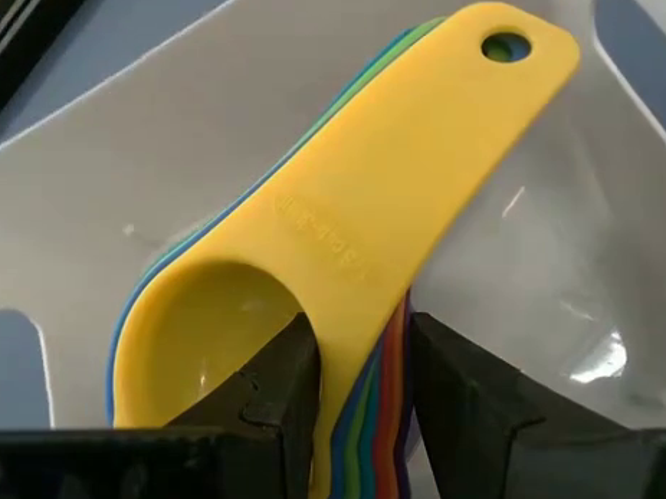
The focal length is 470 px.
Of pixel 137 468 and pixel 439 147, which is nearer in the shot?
pixel 137 468

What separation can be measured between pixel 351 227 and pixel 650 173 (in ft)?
0.386

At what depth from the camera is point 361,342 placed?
89 mm

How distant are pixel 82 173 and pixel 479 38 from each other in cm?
12.1

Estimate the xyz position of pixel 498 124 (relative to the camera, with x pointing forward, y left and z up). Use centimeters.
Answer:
(9.7, -3.4, 2.6)

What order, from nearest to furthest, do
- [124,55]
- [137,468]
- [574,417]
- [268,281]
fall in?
[137,468] → [574,417] → [268,281] → [124,55]

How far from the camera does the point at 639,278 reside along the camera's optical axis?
147mm

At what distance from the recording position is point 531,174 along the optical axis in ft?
0.543

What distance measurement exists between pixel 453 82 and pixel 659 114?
3.97 inches

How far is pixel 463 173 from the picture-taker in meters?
0.095

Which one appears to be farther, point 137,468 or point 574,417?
point 574,417

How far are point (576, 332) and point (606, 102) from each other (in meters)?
0.081

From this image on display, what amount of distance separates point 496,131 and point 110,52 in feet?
0.797

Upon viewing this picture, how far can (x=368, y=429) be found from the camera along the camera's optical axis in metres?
0.098

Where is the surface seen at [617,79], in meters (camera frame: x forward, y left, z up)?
(0.164, -0.099, 0.059)

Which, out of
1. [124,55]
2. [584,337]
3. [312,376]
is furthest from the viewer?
[124,55]

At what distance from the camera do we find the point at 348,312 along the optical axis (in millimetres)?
90

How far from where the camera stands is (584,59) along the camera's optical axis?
0.170m

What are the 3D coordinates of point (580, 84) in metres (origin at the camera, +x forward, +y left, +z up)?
(0.168, -0.089, 0.059)

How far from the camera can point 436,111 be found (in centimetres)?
9.9

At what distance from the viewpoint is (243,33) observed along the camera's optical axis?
0.132 metres

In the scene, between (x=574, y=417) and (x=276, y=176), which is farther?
(x=276, y=176)
